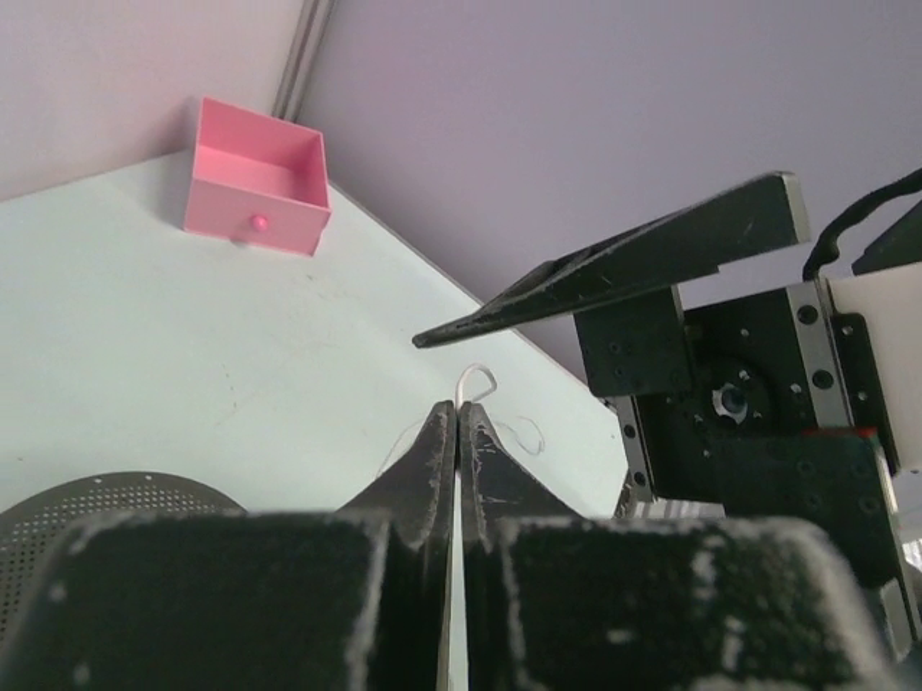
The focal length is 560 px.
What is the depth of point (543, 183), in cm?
74.7
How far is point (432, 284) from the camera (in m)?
0.778
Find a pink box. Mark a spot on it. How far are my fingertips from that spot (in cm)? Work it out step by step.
Where the fingertips would meet: at (458, 416), depth ≈ 14.9 cm
Pink box: at (257, 193), depth ≈ 61.5 cm
Ahead = object depth - fingertip depth = 61.5 - 14.9 = 46.6 cm
Right of the fingertips ≈ -22.7 cm
Down from the fingertips ≈ -18.9 cm
Total distance = sqrt(ahead^2 + right^2 + down^2) = sqrt(46.6^2 + (-22.7)^2 + (-18.9)^2) = 55.2 cm
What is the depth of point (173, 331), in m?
0.545
